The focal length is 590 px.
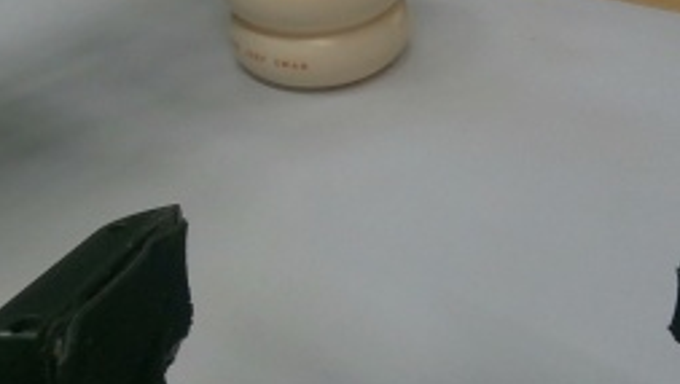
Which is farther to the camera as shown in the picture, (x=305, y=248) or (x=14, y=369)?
(x=305, y=248)

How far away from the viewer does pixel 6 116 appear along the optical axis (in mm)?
323

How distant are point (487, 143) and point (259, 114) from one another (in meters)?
0.12

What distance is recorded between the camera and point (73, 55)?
0.37 meters

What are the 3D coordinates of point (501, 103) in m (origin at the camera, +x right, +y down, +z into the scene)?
(0.083, -0.045, 0.296)

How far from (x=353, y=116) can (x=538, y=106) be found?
94mm

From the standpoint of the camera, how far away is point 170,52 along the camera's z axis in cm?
36.0

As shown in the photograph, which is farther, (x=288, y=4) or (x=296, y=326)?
(x=288, y=4)

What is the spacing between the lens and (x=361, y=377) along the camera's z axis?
0.631 ft

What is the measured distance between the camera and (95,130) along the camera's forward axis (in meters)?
0.31

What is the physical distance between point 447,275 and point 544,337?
0.04 meters

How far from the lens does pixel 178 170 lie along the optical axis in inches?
10.95

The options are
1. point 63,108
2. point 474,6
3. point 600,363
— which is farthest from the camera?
point 474,6

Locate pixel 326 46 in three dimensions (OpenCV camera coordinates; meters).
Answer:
(-0.006, -0.072, 0.294)

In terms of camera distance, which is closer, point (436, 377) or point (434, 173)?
point (436, 377)

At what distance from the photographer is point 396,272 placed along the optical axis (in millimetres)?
223

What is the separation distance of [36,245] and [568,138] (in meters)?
0.24

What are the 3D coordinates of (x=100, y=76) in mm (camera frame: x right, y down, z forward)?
(-137, -66, 345)

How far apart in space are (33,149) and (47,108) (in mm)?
36

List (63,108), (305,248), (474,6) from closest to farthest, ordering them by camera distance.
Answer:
(305,248) → (63,108) → (474,6)

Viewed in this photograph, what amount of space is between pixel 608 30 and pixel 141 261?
0.34 m

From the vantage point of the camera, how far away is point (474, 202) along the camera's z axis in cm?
24.6

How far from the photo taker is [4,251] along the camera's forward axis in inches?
9.79
